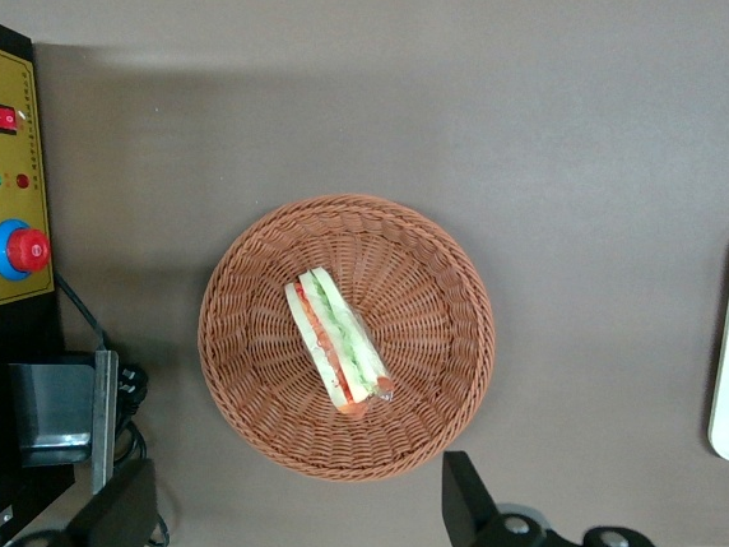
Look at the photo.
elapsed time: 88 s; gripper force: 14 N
Question: Can you tell how far pixel (525, 486) is from the camera? Give it in cm. Round it. Return JSON.
Answer: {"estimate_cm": 56}

Question: How far into the scene is the sandwich at (334, 342), counting from the camera? Give it in cm. Round it. Return JSON.
Answer: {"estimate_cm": 45}

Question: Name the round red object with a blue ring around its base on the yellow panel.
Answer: A push button

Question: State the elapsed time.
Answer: The elapsed time is 88 s.

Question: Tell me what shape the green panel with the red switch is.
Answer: The panel is yellow, not green; it looks rectangular.

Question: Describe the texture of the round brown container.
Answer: Woven wicker

Question: How much distance separates the camera from the basket at (432, 399)? Give it in cm. Round it. Return JSON.
Answer: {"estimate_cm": 53}

